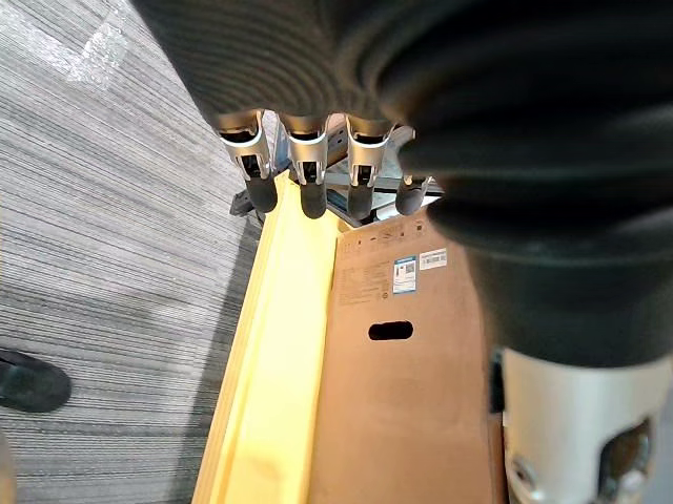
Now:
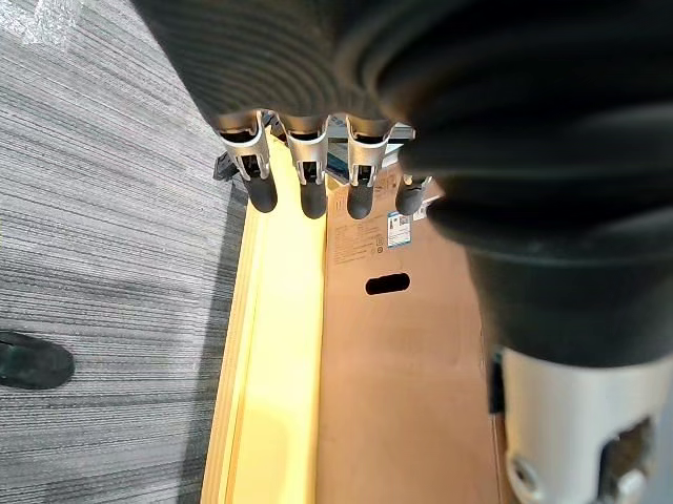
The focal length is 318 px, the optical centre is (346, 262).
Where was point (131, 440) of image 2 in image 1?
[117, 473]
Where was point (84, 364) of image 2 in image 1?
[81, 390]
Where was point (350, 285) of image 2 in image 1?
[353, 328]
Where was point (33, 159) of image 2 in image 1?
[61, 185]
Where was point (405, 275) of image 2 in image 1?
[409, 323]
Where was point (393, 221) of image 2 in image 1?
[400, 268]
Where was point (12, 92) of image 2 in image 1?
[50, 123]
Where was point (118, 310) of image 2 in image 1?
[121, 336]
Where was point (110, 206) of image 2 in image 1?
[129, 234]
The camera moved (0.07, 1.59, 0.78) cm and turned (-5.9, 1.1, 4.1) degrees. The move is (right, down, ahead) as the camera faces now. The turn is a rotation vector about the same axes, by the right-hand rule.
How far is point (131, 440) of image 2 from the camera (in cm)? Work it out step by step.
In image 1: (117, 473)
Lens distortion: small
With the camera's turn undone = (117, 473) rotated by (5.9, -1.1, -4.1) degrees = (136, 446)
Parallax in y = 446 - 440 = 6 px, too small to triangulate
Depth ≈ 49.5 cm
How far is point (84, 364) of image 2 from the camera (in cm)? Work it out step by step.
In image 1: (81, 390)
Lens distortion: small
With the camera's turn undone = (81, 390) rotated by (5.9, -1.1, -4.1) degrees = (89, 373)
Parallax in y = 373 - 364 = 9 px, too small to triangulate
Depth ≈ 46.9 cm
